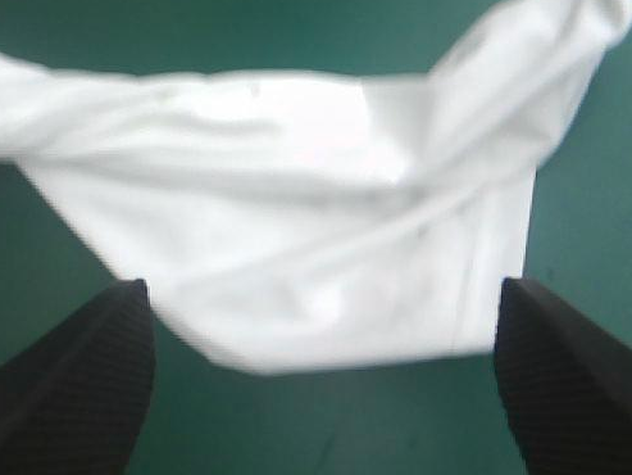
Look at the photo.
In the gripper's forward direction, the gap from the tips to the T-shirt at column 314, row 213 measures 17.4 centimeters.
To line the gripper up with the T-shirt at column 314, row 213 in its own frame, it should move 0.1 centimeters to the left and 6.0 centimeters down.
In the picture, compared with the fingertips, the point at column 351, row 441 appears lower.
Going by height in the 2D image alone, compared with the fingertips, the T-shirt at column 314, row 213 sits higher.
